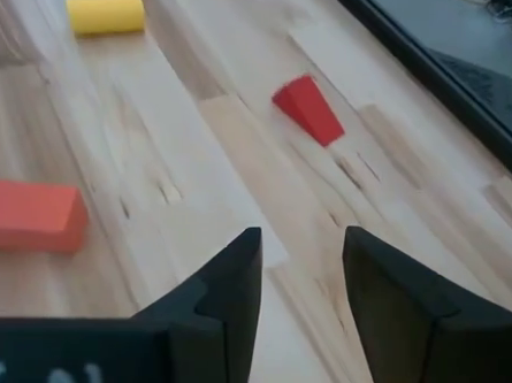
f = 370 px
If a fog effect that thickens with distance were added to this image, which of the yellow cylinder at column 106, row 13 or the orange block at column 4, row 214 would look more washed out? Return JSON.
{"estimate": "the yellow cylinder"}
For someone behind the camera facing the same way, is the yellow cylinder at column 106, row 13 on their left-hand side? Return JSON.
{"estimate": "yes"}
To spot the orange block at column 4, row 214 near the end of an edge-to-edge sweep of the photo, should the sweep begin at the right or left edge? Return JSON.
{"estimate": "right"}
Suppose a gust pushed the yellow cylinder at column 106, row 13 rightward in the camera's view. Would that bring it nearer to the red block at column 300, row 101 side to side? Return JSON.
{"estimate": "yes"}
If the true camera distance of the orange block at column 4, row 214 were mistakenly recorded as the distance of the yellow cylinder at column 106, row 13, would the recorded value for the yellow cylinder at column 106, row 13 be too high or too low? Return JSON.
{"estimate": "too low"}
